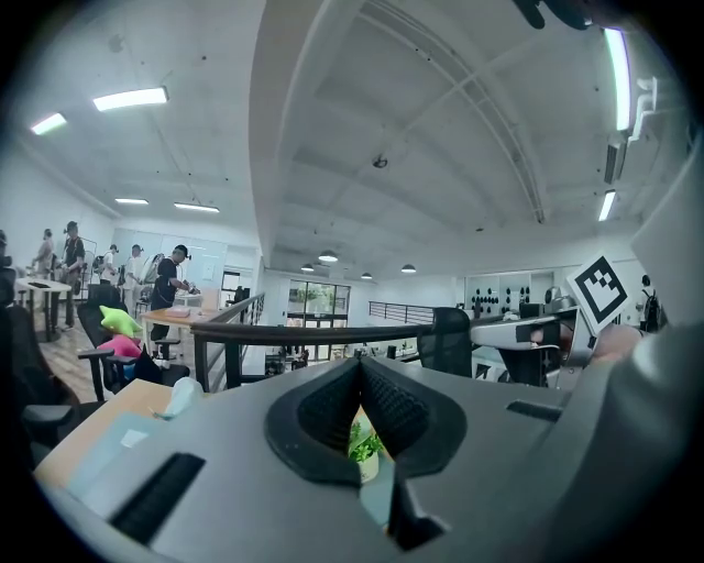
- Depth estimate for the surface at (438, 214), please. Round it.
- 14 ft
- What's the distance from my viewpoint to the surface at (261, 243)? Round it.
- 11 ft
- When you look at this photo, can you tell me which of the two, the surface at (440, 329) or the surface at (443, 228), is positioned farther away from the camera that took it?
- the surface at (443, 228)
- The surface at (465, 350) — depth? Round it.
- 3 ft
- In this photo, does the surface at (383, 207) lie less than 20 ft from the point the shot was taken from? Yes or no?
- yes
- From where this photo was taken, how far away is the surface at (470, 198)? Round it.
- 11 ft
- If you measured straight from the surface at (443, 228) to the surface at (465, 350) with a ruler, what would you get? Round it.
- 16 ft
